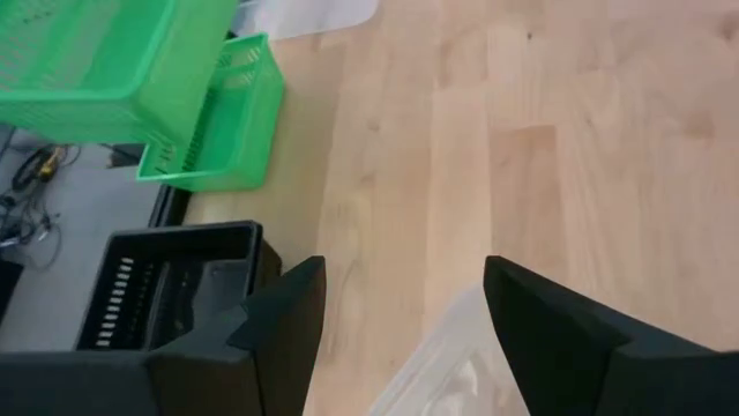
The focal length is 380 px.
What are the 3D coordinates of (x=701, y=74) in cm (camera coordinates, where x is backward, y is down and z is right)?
(-25.5, -9.4, 22.7)

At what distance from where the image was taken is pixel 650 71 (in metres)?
0.27

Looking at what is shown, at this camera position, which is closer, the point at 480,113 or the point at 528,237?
the point at 528,237

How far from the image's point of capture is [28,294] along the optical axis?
166.1 cm

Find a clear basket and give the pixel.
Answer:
(455, 370)

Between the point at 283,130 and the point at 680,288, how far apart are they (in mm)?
338

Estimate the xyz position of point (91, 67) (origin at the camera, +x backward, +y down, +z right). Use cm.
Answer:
(-33.9, -13.2, -25.8)

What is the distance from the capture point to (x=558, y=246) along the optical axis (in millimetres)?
247

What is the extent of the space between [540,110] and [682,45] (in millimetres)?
105

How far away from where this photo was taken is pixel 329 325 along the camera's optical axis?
0.925 feet

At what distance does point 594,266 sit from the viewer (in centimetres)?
23.5

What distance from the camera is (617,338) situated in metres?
0.06

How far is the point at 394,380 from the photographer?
250 millimetres

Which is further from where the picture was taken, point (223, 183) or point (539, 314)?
point (223, 183)

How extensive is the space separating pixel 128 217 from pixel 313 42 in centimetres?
161.7

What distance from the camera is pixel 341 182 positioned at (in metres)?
0.33

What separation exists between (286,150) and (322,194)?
0.07 meters

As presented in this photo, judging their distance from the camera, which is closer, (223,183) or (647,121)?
(647,121)
